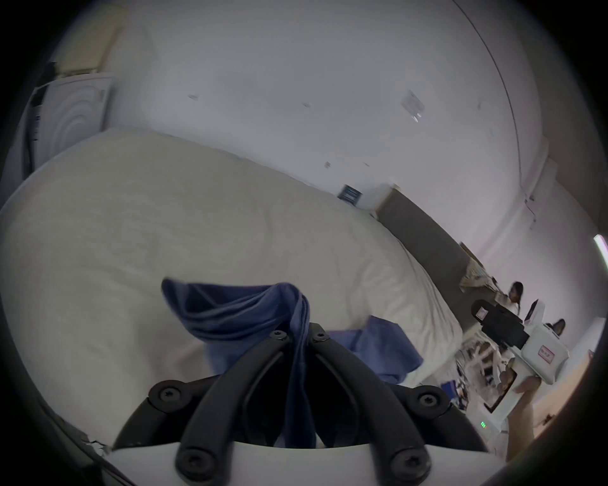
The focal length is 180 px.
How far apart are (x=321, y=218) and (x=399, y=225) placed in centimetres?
70.8

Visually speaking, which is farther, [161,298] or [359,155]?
[359,155]

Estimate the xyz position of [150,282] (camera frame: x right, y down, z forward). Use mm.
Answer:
(-259, 64, 228)

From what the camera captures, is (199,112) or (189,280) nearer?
(189,280)

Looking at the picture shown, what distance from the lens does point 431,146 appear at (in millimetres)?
1172

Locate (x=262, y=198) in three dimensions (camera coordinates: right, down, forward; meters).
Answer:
(-0.158, -0.173, 0.655)

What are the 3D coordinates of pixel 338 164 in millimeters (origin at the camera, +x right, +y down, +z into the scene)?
(237, -556, 1165)

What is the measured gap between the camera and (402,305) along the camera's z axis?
0.59 metres

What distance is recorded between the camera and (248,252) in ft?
1.35

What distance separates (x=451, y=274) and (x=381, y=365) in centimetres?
78.1

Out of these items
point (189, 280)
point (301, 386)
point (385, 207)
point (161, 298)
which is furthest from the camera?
point (385, 207)

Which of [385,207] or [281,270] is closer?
[281,270]

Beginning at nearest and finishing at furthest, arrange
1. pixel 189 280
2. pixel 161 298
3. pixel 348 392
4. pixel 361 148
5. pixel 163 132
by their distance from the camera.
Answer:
pixel 348 392 < pixel 161 298 < pixel 189 280 < pixel 163 132 < pixel 361 148

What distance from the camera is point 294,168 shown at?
1119 millimetres

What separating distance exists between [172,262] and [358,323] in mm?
446

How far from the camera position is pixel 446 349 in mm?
517

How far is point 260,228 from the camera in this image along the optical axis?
0.51m

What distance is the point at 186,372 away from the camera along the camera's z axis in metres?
0.17

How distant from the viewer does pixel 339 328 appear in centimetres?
38.3

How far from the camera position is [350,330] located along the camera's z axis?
38.4 cm

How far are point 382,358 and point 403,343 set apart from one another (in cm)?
7.2

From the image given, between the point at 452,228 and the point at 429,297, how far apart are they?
204.7cm

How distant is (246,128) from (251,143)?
0.10m
